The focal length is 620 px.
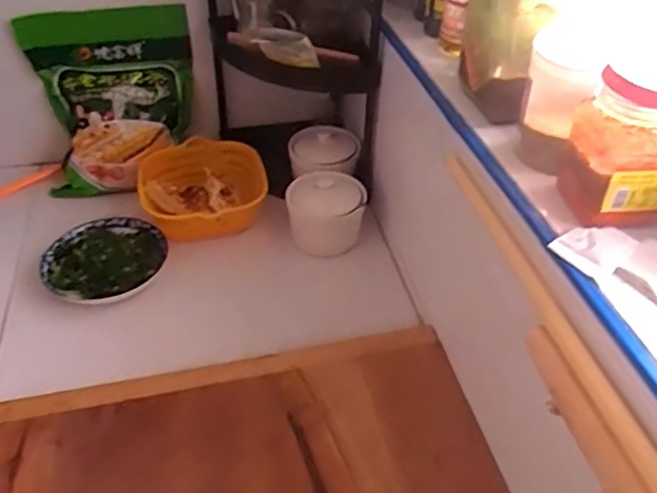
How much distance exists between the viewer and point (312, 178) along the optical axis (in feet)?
3.30

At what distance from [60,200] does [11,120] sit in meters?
0.17

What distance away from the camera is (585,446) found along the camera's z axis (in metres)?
0.48

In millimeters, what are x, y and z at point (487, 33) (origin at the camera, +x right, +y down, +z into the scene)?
(170, -229, 639)

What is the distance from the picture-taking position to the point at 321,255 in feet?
3.31

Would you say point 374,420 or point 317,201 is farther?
point 317,201

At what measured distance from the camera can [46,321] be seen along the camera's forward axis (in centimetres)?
90.0

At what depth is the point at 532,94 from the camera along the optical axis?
1.922ft

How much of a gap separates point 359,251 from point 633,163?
556 mm

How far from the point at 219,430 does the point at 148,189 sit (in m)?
0.49

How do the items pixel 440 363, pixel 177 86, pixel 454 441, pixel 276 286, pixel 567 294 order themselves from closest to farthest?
pixel 567 294
pixel 454 441
pixel 440 363
pixel 276 286
pixel 177 86

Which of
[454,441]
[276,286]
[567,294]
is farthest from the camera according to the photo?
[276,286]

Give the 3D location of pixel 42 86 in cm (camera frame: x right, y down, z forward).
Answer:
(-50.3, -28.4, 108.8)

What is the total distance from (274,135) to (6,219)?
507 millimetres

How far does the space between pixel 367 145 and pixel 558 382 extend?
2.161 feet

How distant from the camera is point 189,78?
3.738 ft

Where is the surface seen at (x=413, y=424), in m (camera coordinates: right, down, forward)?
(0.100, 0.207, 0.742)

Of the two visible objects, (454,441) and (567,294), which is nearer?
(567,294)

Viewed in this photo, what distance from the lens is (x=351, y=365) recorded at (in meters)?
0.80

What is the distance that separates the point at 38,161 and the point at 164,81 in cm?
32.8

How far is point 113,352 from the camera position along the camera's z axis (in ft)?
3.01

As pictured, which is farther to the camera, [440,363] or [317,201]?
[317,201]

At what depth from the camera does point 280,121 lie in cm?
121.3
